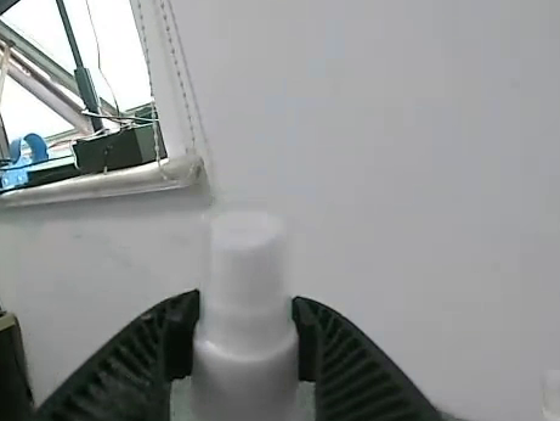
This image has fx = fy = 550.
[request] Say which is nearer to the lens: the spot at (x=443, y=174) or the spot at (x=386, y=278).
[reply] spot at (x=443, y=174)
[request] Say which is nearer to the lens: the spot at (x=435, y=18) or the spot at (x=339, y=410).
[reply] spot at (x=339, y=410)
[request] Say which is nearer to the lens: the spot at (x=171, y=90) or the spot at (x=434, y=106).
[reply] spot at (x=434, y=106)
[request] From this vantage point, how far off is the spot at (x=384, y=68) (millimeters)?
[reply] 508
